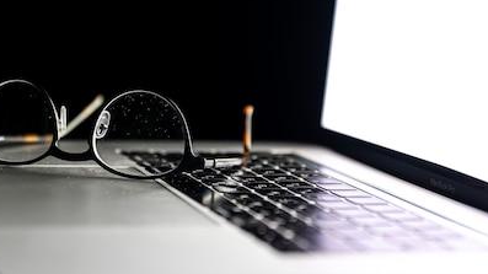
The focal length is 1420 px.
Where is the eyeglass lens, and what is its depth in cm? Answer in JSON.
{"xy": [140, 134], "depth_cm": 70.2}
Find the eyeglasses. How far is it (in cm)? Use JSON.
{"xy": [112, 138], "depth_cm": 69.6}
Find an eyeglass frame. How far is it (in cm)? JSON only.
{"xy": [90, 152], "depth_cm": 68.4}
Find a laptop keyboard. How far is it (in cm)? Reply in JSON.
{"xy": [311, 209], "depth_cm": 61.5}
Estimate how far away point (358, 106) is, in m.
0.74
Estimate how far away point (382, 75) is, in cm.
71.9
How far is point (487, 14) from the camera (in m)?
0.63
